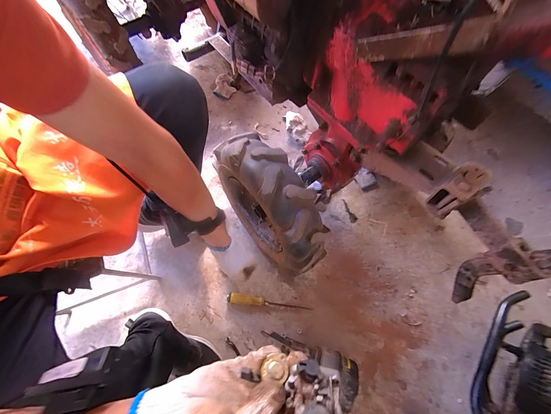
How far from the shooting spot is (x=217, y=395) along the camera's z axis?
22.9 centimetres

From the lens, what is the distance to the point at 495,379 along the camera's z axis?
72.1 cm

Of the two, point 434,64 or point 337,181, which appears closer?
point 434,64

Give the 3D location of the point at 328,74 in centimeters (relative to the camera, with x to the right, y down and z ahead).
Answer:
(10.7, -26.6, 48.4)

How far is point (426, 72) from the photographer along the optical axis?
0.340 m

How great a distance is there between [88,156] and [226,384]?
1.241 feet

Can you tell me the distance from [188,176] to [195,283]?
0.482 metres

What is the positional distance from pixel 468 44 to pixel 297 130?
63.8 centimetres

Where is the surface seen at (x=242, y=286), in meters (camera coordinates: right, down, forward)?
(-0.104, 0.251, 0.758)

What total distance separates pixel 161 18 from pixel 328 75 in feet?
2.581

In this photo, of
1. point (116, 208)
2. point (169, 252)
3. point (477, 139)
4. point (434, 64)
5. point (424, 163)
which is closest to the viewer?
point (434, 64)

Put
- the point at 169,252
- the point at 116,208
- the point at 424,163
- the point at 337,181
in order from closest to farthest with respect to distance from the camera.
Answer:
the point at 116,208 → the point at 424,163 → the point at 337,181 → the point at 169,252

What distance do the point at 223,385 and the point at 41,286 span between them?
13.08 inches

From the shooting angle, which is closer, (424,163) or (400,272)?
(424,163)

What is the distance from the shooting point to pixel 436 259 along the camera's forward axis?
0.821 m

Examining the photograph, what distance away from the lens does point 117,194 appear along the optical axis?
0.393 m

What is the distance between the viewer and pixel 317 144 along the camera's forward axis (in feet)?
2.200

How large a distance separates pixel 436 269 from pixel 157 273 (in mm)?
909

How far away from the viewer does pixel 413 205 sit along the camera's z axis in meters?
0.868

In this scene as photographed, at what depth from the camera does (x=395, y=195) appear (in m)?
0.872

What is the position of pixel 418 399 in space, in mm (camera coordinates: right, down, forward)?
(412, 552, 693)

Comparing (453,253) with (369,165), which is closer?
(369,165)

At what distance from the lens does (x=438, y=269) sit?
2.650 feet
